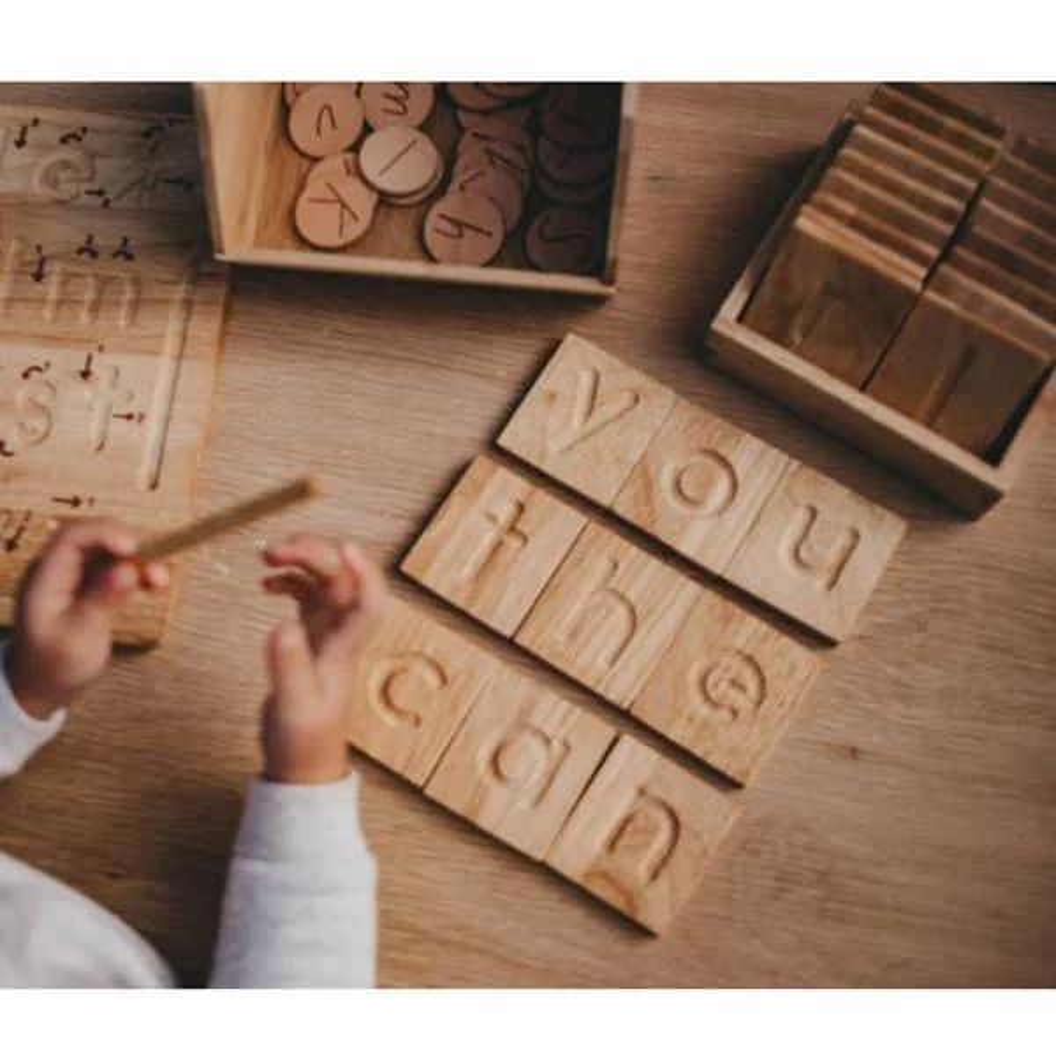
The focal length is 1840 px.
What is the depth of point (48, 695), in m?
0.693
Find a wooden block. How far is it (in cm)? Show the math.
Location: (643, 834)
Endpoints: (608, 901), (676, 768)
Size in the image = √((676 - 608)² + (901 - 768)²) = 149 px
Real size ≈ 5.9 cm
Depth = focal length × real size / size in the image = 1840 × 5.9 / 149 = 72.9 cm
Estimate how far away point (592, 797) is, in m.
0.720
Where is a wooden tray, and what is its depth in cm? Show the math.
Location: (395, 234)
Endpoints: (205, 171), (616, 256)
Size in the image = √((616 - 205)² + (256 - 171)²) = 420 px
Real size ≈ 17.4 cm
Depth = focal length × real size / size in the image = 1840 × 17.4 / 420 = 76.2 cm
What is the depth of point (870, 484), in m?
0.756
